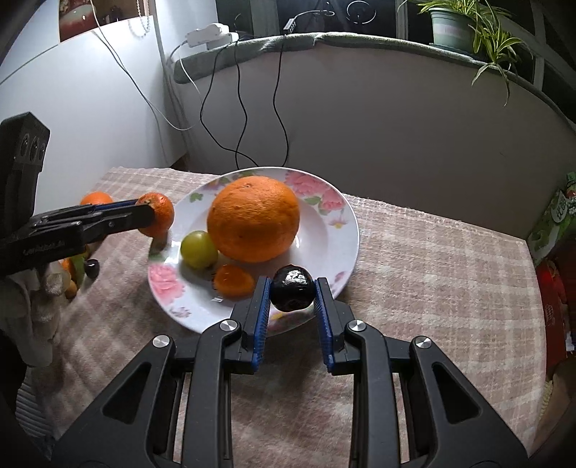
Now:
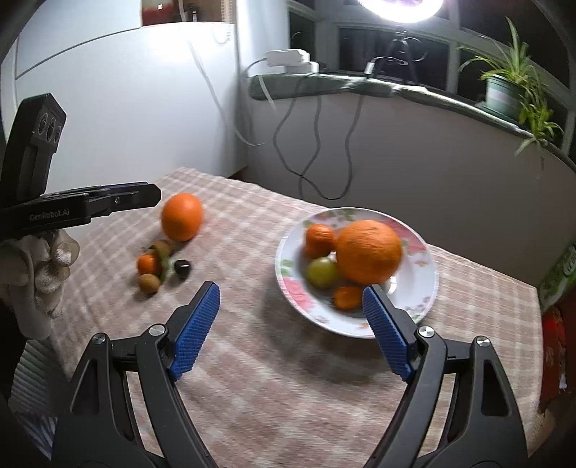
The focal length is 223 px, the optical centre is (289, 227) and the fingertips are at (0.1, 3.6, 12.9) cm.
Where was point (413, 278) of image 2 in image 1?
[327, 245]
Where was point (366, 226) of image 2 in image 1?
[239, 184]
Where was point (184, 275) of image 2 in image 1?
[95, 274]
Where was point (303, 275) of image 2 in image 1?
[181, 257]
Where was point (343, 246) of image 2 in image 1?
[210, 215]
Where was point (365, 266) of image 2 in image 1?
[230, 237]
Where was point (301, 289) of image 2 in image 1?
[173, 275]
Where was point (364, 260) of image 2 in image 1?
[226, 228]
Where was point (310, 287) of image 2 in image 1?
[186, 271]
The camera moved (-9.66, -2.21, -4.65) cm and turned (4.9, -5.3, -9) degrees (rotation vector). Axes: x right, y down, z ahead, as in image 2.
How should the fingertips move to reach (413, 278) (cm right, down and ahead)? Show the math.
Same point in image 1: (327, 245)
Lens distortion: too large to triangulate
Estimated depth: about 21.5 cm
Right of the camera: about 13.8 cm
Down from the camera: about 5.7 cm
From the fingertips = (right, down, depth) - fingertips = (13.8, 5.7, 21.5) - (0.1, 3.6, 12.9) = (13.7, 2.1, 8.6) cm
Would the fingertips close on that exact spot? no
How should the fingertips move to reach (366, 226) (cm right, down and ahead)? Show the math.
Same point in image 1: (239, 184)
Lens distortion: small
Corrected for the turn = (239, 184) rotated by (-4.9, 5.3, 9) degrees = (266, 198)
Disparity in x = 266 - 366 = -100 px
Pixels from centre = 266 - 289 = -23 px
Depth = (focal length * move right - pixels from centre * move ahead) / disparity = (223 * (-9.66) - (-23) * (-4.65)) / (-100) = (-2154.18 - 106.95) / (-100) = -2261.13 / (-100) = 22.6 cm
Right of the camera: about 8.2 cm
Down from the camera: about -0.1 cm
From the fingertips = (right, down, depth) - fingertips = (8.2, -0.1, 22.6) - (0.1, 3.6, 12.9) = (8.1, -3.7, 9.7) cm
Would the fingertips close on that exact spot? no
